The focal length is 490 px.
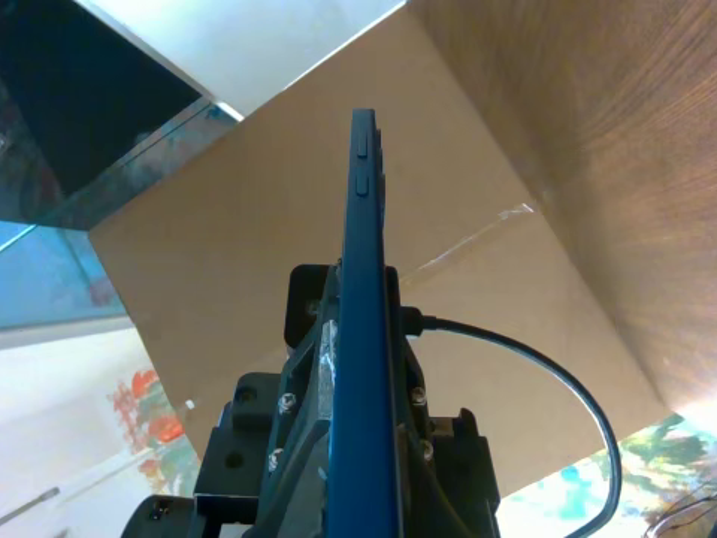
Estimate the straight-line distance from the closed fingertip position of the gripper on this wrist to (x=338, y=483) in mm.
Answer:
30

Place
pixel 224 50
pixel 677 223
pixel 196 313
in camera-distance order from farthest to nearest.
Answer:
pixel 196 313 > pixel 224 50 > pixel 677 223

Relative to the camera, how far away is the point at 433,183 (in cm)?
82.9

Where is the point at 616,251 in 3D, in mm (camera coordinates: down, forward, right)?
(-20, 566, 307)

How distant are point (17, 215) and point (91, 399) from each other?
1400 mm

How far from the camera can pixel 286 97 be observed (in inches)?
35.05

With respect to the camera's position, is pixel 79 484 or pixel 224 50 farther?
pixel 79 484

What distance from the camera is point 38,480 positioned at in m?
2.064

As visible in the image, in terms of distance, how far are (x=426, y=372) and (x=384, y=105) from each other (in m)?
0.472

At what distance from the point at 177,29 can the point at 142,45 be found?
0.172ft

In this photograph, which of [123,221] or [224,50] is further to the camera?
[123,221]

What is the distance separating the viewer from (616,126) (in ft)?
1.309

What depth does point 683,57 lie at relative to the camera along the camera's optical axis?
280 millimetres

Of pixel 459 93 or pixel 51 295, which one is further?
pixel 51 295

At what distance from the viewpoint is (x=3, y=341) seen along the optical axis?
5.417 ft

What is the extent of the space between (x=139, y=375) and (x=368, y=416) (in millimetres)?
2897

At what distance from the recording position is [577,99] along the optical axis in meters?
0.441

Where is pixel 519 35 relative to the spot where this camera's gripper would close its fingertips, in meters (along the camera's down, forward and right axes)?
(-0.271, 0.388, 0.160)

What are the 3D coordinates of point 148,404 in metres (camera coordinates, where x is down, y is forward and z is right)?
(0.747, 2.702, -1.157)

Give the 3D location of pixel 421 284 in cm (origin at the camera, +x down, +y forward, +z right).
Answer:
(2.7, 84.3, 11.1)

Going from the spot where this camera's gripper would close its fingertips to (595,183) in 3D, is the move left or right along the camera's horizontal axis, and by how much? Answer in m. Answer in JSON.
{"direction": "right", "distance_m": 0.252}

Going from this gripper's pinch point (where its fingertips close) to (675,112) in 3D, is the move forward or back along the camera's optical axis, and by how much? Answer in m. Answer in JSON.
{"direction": "forward", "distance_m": 0.220}

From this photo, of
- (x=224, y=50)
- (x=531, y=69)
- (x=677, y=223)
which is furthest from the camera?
(x=224, y=50)

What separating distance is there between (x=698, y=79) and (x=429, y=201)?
22.04 inches

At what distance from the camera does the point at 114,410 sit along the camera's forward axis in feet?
8.172

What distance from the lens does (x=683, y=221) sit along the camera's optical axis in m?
0.385

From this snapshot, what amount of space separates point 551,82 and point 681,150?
176mm
